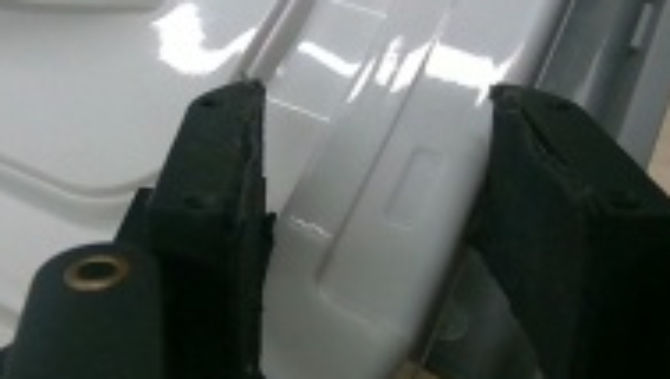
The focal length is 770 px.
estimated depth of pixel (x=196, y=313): 7.5 centimetres
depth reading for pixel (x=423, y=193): 10.8 centimetres
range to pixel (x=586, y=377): 7.7 centimetres
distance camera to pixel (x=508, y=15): 12.8 centimetres
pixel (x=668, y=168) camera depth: 24.4 centimetres
